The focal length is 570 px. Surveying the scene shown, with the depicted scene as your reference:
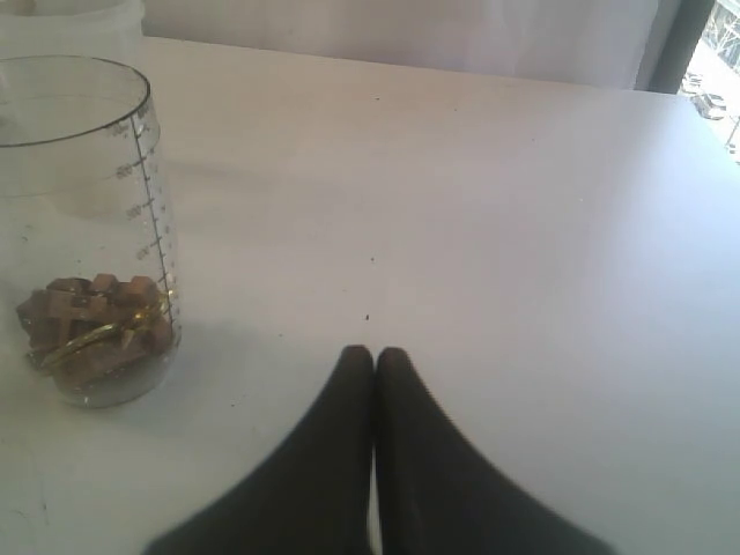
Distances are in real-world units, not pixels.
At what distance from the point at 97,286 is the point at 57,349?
40mm

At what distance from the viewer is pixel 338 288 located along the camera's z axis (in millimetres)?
367

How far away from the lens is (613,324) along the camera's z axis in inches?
13.87

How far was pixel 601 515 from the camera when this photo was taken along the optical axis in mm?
254

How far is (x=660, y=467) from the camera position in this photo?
27.5cm

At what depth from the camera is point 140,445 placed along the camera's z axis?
10.66 inches

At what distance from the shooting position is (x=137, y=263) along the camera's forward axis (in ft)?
0.80

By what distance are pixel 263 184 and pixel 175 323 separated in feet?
0.63

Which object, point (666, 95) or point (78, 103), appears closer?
point (78, 103)

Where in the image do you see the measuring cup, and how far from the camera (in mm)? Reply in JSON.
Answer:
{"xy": [87, 231], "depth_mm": 222}

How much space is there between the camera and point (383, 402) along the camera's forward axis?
3.63 inches

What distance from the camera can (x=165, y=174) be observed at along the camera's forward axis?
1.544ft

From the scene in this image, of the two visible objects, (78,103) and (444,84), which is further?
(444,84)

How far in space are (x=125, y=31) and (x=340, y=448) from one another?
0.37 m

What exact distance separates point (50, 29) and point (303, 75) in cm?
35.3

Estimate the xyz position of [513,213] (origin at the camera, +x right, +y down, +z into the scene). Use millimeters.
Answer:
(114, -31, 447)

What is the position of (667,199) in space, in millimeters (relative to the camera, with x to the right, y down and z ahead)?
(247, -44, 475)

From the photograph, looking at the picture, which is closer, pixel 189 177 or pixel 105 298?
pixel 105 298
